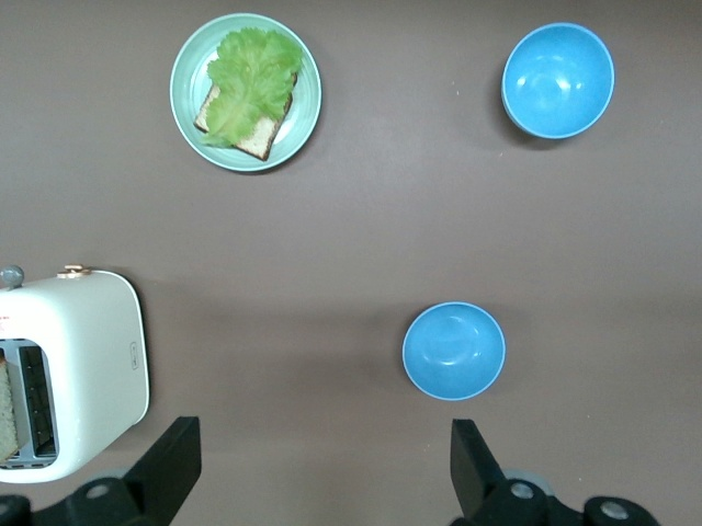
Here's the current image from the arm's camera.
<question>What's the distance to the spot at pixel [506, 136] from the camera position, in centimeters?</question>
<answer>57.2 cm</answer>
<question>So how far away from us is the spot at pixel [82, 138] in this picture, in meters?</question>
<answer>0.593 m</answer>
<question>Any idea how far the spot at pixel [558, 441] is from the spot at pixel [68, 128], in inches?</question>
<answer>32.9 in</answer>
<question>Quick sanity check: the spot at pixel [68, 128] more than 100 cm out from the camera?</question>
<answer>no</answer>
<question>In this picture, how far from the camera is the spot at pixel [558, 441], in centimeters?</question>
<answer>62.1 cm</answer>
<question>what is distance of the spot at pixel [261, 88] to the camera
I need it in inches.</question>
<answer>21.8 in</answer>
